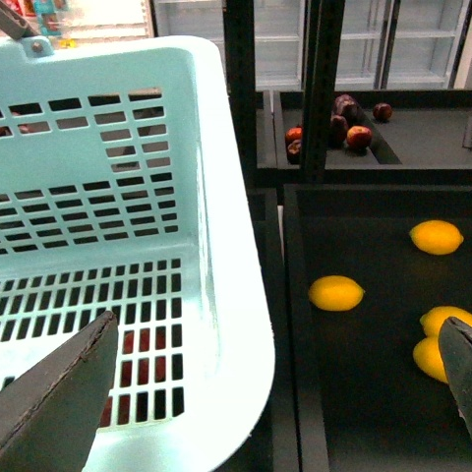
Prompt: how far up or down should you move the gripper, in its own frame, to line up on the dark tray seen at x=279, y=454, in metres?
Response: down: 0.315

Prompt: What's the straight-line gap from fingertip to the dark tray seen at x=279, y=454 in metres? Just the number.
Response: 0.352

